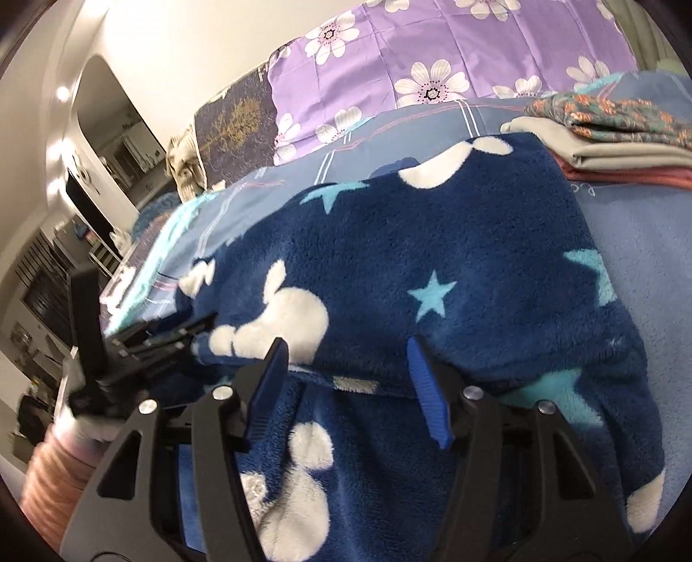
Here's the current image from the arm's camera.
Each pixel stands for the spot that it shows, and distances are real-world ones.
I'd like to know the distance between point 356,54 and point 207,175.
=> 87.3 cm.
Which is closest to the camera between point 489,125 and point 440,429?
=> Point 440,429.
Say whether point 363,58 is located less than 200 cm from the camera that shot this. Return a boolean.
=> True
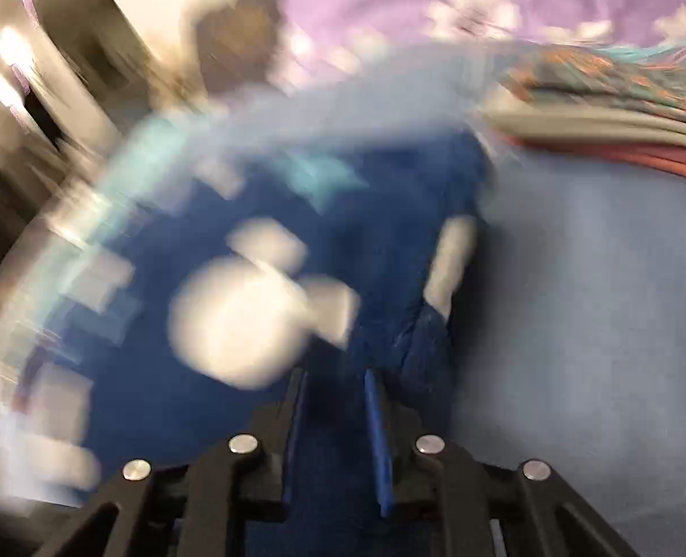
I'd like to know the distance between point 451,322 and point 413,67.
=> 49.7 cm.
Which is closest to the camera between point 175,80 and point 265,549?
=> Point 265,549.
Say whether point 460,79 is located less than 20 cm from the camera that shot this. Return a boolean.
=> False
